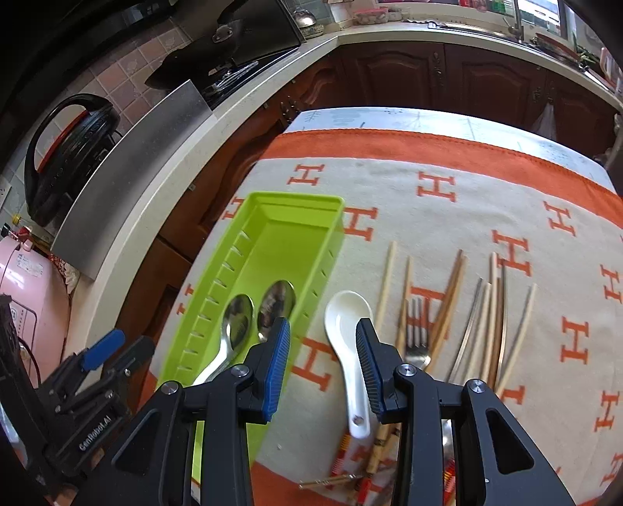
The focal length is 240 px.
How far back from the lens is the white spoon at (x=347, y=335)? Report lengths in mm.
201 mm
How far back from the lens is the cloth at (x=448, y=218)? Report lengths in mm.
225 mm
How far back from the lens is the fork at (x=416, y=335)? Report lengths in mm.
185 mm
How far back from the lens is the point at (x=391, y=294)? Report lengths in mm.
209 mm
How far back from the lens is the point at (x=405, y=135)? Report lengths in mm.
303 mm
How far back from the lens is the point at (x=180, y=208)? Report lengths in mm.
316 mm
